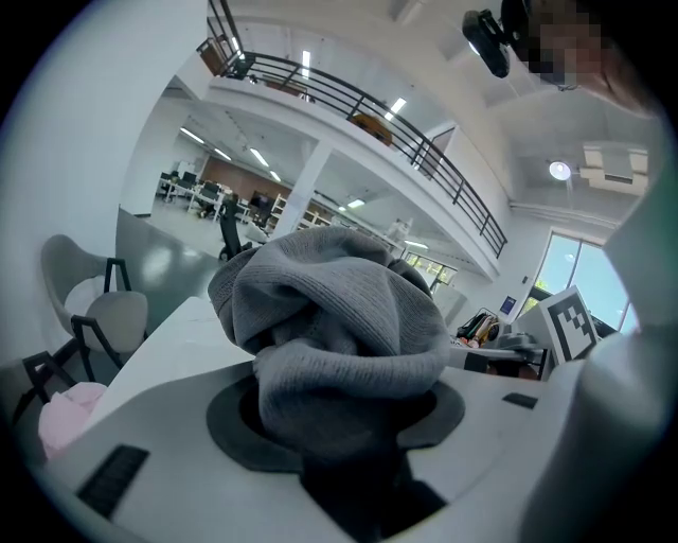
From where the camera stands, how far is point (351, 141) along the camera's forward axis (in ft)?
6.831

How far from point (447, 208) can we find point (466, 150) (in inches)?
77.27

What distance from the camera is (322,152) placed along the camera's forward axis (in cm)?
208.9

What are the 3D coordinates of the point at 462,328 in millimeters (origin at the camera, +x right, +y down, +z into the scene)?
(3492, 1535, 3707)

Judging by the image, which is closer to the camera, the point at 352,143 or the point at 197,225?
the point at 352,143

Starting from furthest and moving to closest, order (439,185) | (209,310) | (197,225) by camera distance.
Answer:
(197,225), (439,185), (209,310)

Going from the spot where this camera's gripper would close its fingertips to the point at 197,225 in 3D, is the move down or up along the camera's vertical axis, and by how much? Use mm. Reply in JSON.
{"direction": "up", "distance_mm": 1486}

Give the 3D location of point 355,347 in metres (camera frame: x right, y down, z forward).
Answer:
(0.012, 0.049, 0.100)

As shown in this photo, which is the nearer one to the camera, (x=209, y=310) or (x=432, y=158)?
(x=209, y=310)

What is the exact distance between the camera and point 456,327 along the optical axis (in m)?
4.242

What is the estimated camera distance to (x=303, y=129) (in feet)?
6.302

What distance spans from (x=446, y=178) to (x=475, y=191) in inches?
35.22

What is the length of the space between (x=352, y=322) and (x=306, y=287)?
3.6 cm

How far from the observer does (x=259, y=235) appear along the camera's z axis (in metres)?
5.050

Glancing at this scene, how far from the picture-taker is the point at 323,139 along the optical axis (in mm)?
2021

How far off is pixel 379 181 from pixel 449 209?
152.0cm

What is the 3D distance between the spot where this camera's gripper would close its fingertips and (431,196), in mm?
3318

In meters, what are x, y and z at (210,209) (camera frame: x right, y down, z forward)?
(-4.764, -2.401, 4.843)

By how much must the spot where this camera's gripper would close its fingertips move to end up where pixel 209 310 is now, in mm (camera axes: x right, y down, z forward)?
(-515, 92, 417)

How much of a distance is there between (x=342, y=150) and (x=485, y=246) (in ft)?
13.109

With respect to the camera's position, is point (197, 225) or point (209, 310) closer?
point (209, 310)

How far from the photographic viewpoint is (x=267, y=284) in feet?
0.341

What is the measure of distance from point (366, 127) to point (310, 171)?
61.42 inches

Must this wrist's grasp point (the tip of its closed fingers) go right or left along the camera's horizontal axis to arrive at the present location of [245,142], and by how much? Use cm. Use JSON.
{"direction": "left", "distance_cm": 260.7}

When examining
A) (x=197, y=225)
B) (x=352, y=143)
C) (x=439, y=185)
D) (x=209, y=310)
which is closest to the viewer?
(x=209, y=310)

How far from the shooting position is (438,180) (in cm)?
269.5

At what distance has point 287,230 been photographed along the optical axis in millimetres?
2366
